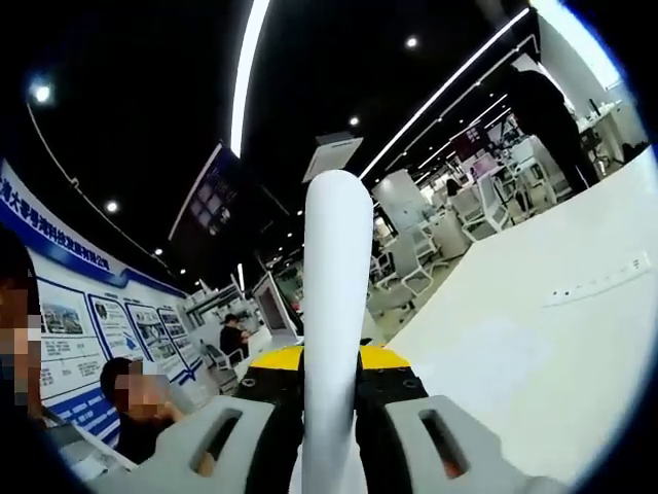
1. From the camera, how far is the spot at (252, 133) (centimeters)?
237.3
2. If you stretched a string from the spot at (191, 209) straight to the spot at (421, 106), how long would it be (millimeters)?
4102
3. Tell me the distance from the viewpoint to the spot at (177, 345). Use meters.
2.564
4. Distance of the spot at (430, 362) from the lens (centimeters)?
38.8
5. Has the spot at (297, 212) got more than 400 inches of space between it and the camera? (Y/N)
N.
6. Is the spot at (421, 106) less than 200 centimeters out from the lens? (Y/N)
N.
